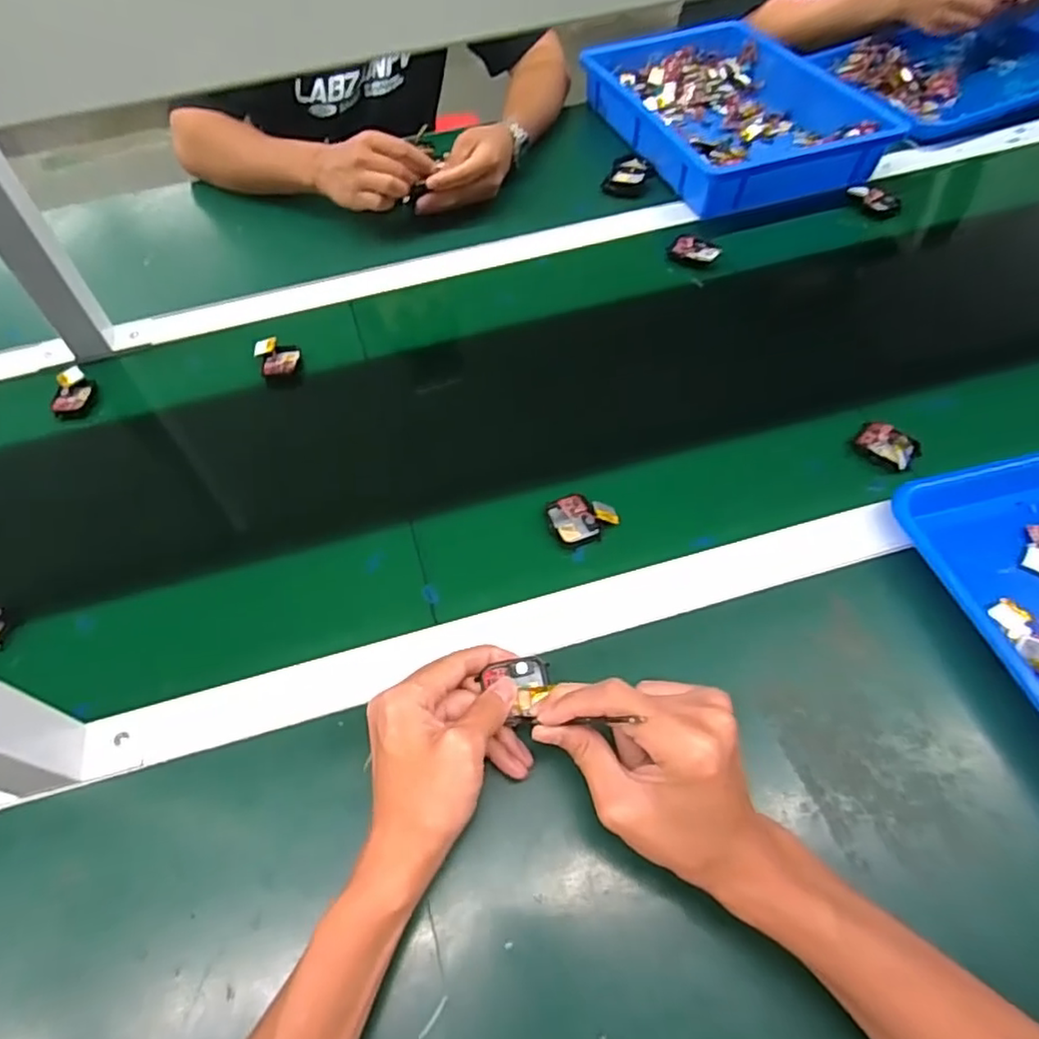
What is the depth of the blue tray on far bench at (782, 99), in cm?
81.3
